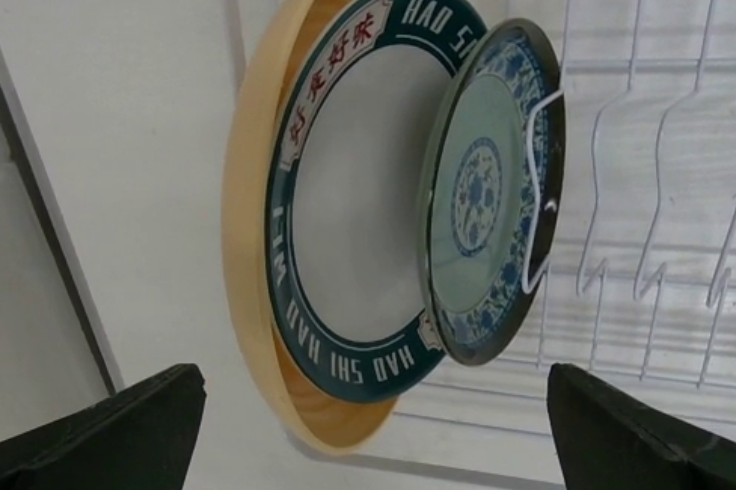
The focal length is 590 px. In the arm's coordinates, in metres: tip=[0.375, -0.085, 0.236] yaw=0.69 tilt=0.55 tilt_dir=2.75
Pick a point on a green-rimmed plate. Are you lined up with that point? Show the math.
Green-rimmed plate: pixel (477, 202)
Spot straight below the gripper: (447, 257)
Gap right in the image ≈ 0.005 m
Gap up in the image ≈ 0.013 m
Image right, in the arm's axes = (cos(yaw), sin(yaw)) = (cos(0.69), sin(0.69)) = (0.771, 0.637)
Image up, in the arm's axes = (-sin(yaw), cos(yaw)) = (-0.637, 0.771)
Move = gap right × image right + gap up × image up = 0.005 × (0.771, 0.637) + 0.013 × (-0.637, 0.771) = (-0.004, 0.013) m
New position = tip + move = (0.375, -0.085) + (-0.004, 0.013) = (0.371, -0.072) m
Distance to move = √((-0.004)² + 0.013²) = 0.014 m
Lined up (within 0.02 m)? 0.014 < 0.02, so yes
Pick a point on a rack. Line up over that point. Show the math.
Rack: pixel (706, 278)
Spot straight below the gripper: (447, 257)
Gap right in the image ≈ 0.125 m
Gap up in the image ≈ -0.041 m
Image right, in the arm's axes = (cos(yaw), sin(yaw)) = (cos(0.69), sin(0.69)) = (0.771, 0.637)
Image up, in the arm's axes = (-sin(yaw), cos(yaw)) = (-0.637, 0.771)
Move = gap right × image right + gap up × image up = 0.125 × (0.771, 0.637) + (-0.041) × (-0.637, 0.771) = (0.122, 0.048) m
New position = tip + move = (0.375, -0.085) + (0.122, 0.048) = (0.497, -0.037) m
Distance to move = √(0.122² + 0.048²) = 0.131 m
Lined up to begin with (within 0.02 m)? 0.131 ≥ 0.02, so no
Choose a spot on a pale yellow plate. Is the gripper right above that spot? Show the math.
Pale yellow plate: pixel (334, 425)
Spot straight below the gripper: (447, 257)
Gap right in the image ≈ -0.038 m
Gap up in the image ≈ -0.063 m
Image right, in the arm's axes = (cos(yaw), sin(yaw)) = (cos(0.69), sin(0.69)) = (0.771, 0.637)
Image up, in the arm's axes = (-sin(yaw), cos(yaw)) = (-0.637, 0.771)
Move = gap right × image right + gap up × image up = -0.038 × (0.771, 0.637) + (-0.063) × (-0.637, 0.771) = (0.011, -0.073) m
New position = tip + move = (0.375, -0.085) + (0.011, -0.073) = (0.386, -0.158) m
Distance to move = √(0.011² + (-0.073)²) = 0.074 m
Lined up (within 0.02 m)? 0.074 ≥ 0.02, so no
